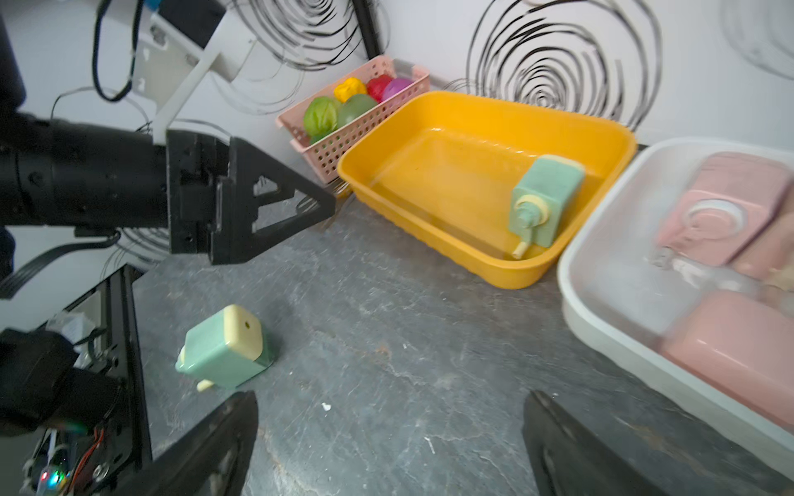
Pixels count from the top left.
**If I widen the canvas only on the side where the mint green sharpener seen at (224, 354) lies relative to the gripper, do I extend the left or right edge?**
left

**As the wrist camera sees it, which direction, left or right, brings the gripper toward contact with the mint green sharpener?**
left

